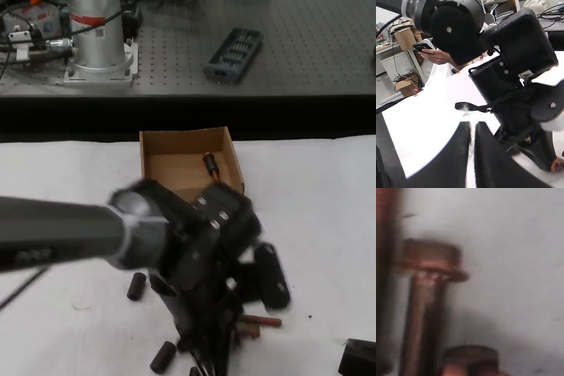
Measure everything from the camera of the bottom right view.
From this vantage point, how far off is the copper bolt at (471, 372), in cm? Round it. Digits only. 10
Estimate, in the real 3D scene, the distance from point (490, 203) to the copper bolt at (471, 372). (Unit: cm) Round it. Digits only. 5
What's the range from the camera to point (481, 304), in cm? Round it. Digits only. 14
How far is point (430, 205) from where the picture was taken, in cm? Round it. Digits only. 14
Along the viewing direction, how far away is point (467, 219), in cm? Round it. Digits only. 14
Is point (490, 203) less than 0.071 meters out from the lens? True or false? false
